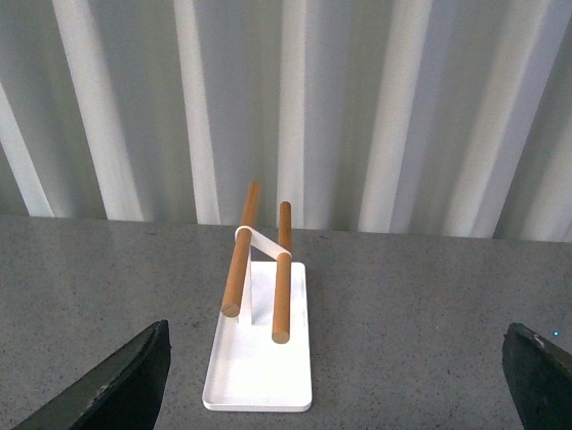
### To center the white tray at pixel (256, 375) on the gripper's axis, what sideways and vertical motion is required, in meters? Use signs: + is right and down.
(-0.050, 0.260)

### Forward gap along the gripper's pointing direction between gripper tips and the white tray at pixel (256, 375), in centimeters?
23.4

